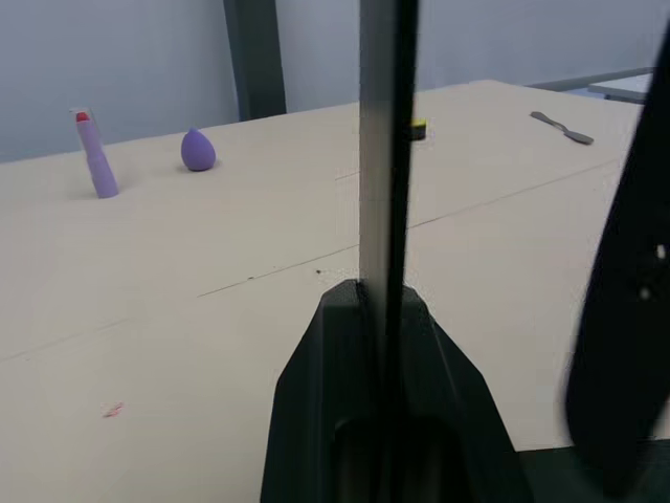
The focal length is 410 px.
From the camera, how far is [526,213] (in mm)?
316

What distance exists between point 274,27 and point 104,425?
70.4 cm

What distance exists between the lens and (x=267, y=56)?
720 millimetres

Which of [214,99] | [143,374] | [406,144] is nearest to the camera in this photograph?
[406,144]

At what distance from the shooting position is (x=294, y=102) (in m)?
0.82

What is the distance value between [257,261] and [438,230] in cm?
13.1

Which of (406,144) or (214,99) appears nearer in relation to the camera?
(406,144)

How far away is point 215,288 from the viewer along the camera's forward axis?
0.829 ft

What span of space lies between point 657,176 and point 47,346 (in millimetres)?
258

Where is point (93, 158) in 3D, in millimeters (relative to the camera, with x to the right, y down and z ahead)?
(-209, -85, 370)

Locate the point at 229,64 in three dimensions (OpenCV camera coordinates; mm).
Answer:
(-177, -345, 753)

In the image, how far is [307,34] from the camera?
776mm

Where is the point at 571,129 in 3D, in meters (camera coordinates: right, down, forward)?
(0.298, -0.152, 0.496)

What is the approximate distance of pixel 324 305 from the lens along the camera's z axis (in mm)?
79

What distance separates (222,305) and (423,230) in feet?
0.50

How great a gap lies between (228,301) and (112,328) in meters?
0.06

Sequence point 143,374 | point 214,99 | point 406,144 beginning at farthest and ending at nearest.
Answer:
point 214,99
point 143,374
point 406,144

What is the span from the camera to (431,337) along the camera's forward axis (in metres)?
0.07

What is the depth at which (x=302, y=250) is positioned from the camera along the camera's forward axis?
286 mm

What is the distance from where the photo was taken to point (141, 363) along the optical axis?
0.661 ft

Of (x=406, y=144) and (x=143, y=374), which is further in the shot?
(x=143, y=374)

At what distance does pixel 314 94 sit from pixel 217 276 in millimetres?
659
